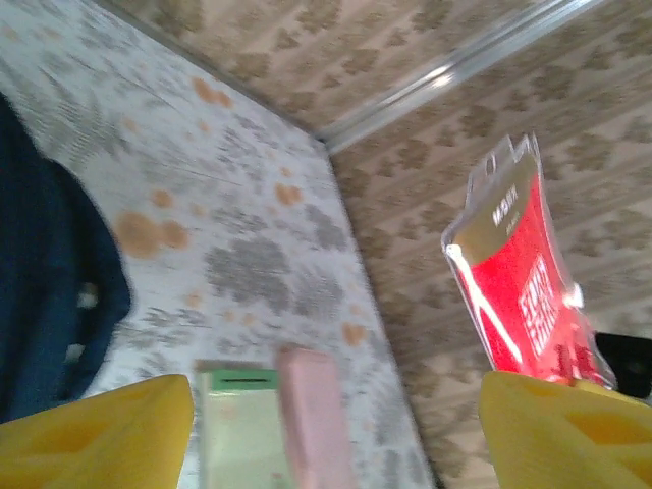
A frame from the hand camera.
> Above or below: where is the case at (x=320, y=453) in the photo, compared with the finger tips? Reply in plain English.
The case at (x=320, y=453) appears below the finger tips in the photo.
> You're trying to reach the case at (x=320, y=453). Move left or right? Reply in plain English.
My answer: left.
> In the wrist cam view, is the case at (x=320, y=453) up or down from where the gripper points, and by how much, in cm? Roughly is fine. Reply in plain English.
Just 31 centimeters down.
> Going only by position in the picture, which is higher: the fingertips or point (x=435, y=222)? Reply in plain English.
Point (x=435, y=222) is higher in the picture.
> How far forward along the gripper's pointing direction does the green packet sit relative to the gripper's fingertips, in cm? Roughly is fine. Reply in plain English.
17 centimeters from the fingertips.
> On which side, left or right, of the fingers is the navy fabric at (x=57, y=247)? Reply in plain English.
From what I can see, left.
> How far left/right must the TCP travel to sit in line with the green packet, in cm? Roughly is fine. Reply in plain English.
From here, 8 centimeters left.
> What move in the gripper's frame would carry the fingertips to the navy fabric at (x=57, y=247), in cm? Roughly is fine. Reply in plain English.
It's 15 centimeters left, 2 centimeters down and 12 centimeters forward.
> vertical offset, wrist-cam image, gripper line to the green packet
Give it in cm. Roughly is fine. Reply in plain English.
Offset is 23 centimeters down.
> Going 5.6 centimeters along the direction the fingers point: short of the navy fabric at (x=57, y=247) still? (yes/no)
Yes.
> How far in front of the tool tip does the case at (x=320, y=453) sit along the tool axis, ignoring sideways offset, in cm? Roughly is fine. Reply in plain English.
21 centimeters forward.
